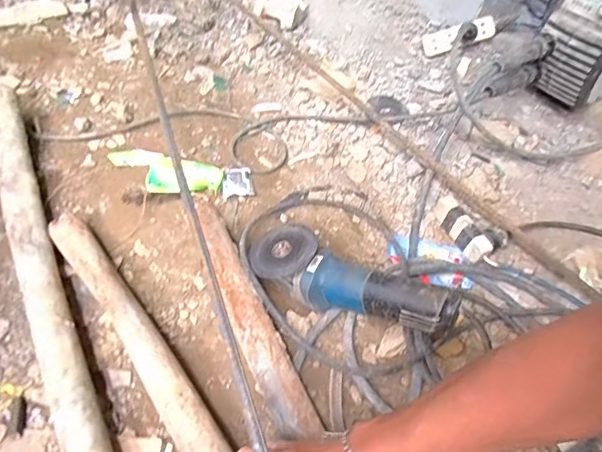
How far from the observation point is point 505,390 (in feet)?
1.131

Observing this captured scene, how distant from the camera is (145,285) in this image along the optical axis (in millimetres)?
652

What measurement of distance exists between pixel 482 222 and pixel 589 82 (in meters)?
0.314

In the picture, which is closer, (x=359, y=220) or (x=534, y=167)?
(x=359, y=220)

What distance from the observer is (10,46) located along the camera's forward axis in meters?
0.951

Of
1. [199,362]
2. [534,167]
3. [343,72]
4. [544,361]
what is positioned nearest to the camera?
[544,361]

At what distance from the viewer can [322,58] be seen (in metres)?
0.988

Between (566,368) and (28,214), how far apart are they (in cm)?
67.3

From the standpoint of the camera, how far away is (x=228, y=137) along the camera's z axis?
2.735ft

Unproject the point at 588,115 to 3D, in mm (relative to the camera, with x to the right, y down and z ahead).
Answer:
(549, -211, 868)

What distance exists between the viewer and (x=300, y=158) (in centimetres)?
82.1

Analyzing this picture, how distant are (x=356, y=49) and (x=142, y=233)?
25.20 inches

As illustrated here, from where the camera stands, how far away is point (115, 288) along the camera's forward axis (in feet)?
1.917

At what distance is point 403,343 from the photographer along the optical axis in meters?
0.607

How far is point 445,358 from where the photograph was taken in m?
0.608

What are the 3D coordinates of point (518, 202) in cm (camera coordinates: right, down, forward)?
(37.9, -4.2, 79.0)

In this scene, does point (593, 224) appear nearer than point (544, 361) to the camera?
No

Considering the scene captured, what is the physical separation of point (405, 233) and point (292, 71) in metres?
0.455

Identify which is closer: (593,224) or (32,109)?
(593,224)

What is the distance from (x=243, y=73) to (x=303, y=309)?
1.856 ft

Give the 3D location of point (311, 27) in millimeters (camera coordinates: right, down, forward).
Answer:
(25, -463, 1058)

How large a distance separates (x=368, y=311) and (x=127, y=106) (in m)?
0.605

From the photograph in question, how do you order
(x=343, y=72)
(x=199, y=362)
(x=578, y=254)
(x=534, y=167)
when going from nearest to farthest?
(x=199, y=362) → (x=578, y=254) → (x=534, y=167) → (x=343, y=72)
